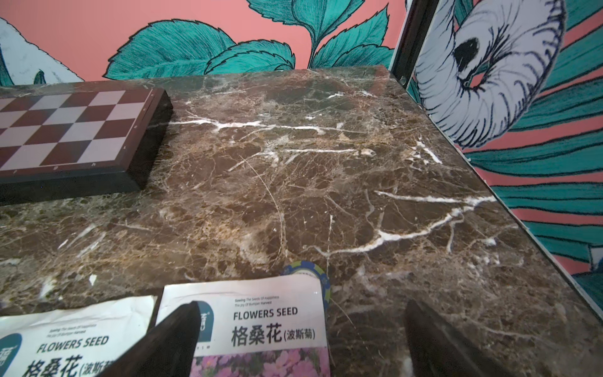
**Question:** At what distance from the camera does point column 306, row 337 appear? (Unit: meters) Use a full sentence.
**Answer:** Point column 306, row 337 appears at a camera distance of 0.136 meters.

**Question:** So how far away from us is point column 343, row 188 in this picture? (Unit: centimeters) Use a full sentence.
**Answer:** In camera coordinates, point column 343, row 188 has a depth of 21.7 centimeters.

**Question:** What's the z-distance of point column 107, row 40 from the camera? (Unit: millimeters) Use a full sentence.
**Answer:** The range from the camera to point column 107, row 40 is 333 millimeters.

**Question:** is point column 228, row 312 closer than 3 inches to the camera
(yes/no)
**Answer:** No

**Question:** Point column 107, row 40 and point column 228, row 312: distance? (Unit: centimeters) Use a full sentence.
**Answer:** The segment joining point column 107, row 40 and point column 228, row 312 has a length of 43.6 centimeters.

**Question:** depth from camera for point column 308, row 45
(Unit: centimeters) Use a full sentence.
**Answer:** From the lens, point column 308, row 45 is about 37.3 centimeters away.

